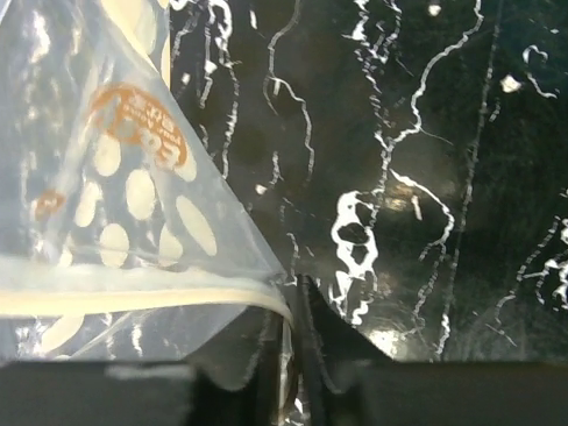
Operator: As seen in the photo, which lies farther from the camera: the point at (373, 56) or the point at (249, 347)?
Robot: The point at (373, 56) is the more distant one.
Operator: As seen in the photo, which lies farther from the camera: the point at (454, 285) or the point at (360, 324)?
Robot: The point at (454, 285) is the more distant one.
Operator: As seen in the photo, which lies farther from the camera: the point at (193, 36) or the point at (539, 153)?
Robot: The point at (193, 36) is the more distant one.
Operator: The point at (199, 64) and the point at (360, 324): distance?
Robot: That's roughly 22.8 cm.
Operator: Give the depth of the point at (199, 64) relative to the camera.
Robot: The depth is 28.4 cm.
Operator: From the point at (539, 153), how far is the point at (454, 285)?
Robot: Approximately 6.7 cm.
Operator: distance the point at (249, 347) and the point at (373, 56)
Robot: About 17.4 cm apart.
